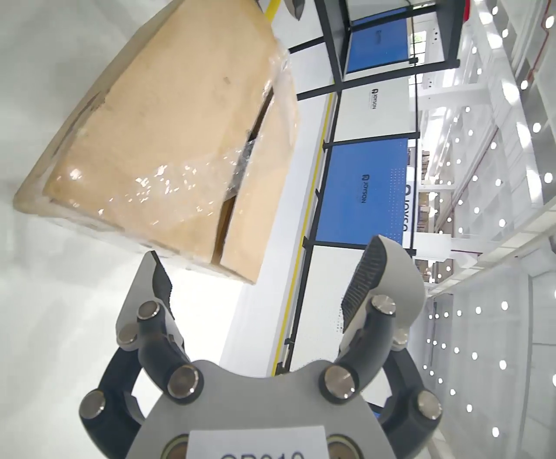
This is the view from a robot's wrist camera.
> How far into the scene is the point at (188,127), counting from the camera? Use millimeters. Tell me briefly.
193 mm from the camera.
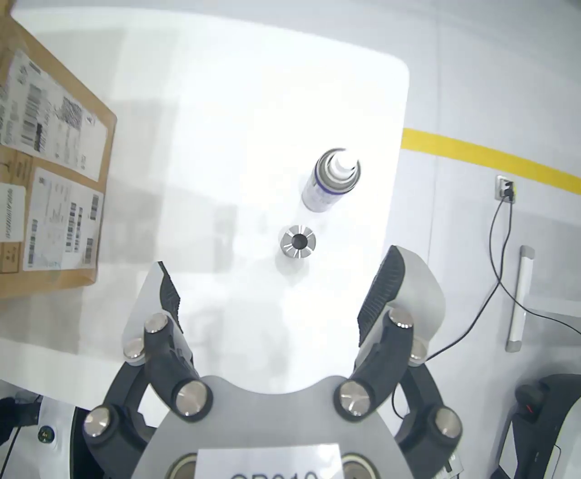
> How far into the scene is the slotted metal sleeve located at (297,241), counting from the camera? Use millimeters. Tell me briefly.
256 mm from the camera.
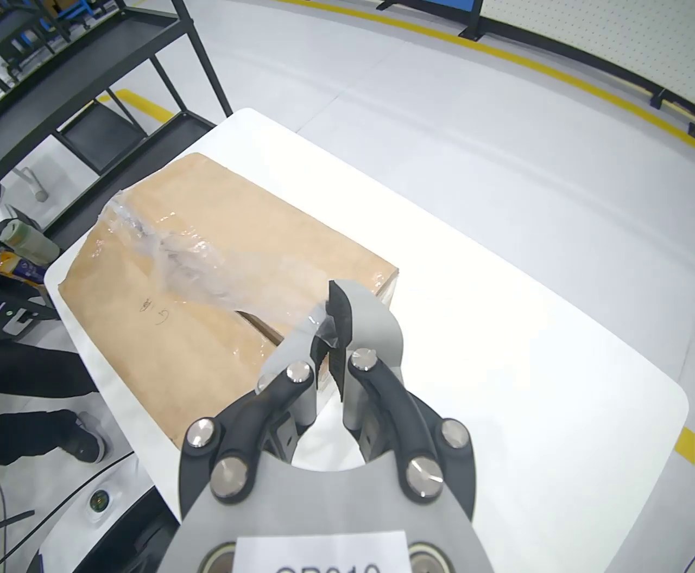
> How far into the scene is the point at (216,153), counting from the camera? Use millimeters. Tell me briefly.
566 mm from the camera.
